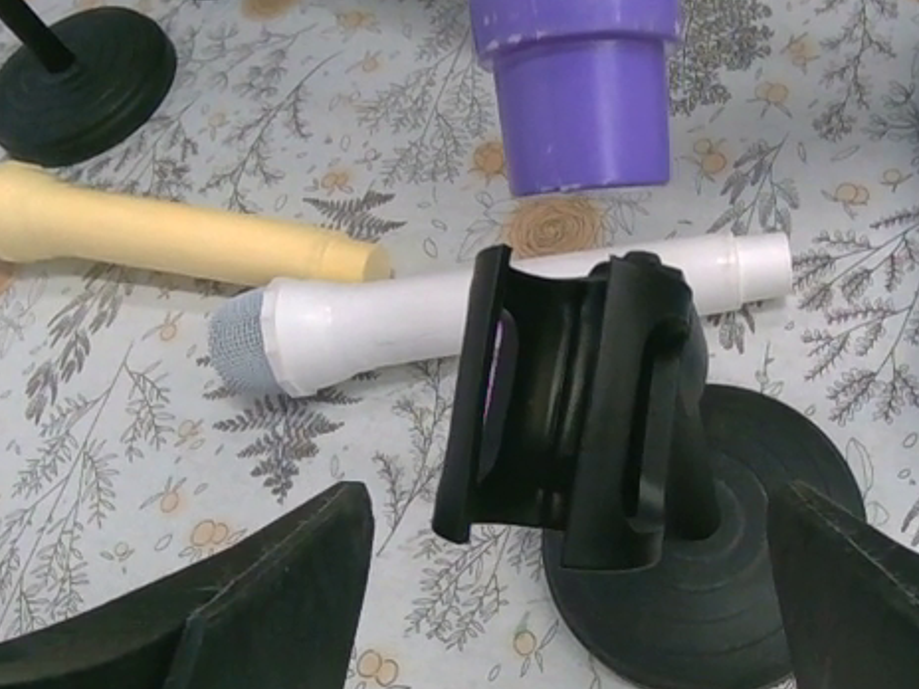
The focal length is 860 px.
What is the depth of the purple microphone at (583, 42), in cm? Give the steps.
Actual size ≈ 2.8 cm
Endpoints: (476, 48), (677, 38)
Size in pixels = √((677 - 476)² + (48 - 38)²) = 201 px
Depth = focal length × actual size / size in pixels = 860 × 2.8 / 201 = 12.0 cm
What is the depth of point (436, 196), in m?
0.405
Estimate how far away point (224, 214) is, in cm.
38.6
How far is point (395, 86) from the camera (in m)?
0.445
